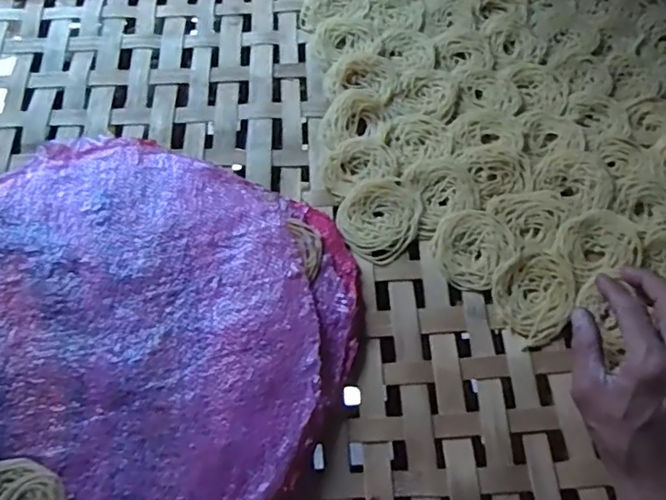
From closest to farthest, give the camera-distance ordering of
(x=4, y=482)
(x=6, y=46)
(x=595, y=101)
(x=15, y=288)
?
1. (x=4, y=482)
2. (x=15, y=288)
3. (x=595, y=101)
4. (x=6, y=46)

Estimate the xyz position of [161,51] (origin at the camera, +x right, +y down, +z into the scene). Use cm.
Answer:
(-17.6, -20.5, 58.6)

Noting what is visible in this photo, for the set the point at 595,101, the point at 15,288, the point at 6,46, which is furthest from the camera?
the point at 6,46

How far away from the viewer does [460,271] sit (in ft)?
1.548

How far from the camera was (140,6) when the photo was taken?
608 millimetres

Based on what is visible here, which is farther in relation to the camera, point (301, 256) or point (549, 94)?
point (549, 94)

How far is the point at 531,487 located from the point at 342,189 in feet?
0.929

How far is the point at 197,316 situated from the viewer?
0.445 m

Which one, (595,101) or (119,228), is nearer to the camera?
(119,228)

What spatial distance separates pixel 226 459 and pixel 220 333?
0.092m

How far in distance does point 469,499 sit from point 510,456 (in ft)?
0.144

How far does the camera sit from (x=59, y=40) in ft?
1.930

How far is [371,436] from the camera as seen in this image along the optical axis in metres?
0.424

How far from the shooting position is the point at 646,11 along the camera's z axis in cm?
56.4

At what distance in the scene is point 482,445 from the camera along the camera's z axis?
0.411 m

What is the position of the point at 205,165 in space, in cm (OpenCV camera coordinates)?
(-11.4, -7.7, 51.4)

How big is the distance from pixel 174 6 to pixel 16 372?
0.401 metres

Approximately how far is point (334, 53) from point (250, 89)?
92mm

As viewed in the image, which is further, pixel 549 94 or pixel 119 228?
pixel 549 94

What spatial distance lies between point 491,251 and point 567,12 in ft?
0.962

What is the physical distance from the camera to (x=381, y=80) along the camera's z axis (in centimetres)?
54.9

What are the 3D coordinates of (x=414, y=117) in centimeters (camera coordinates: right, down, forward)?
(7.9, -12.8, 53.3)

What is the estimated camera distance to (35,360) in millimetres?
428
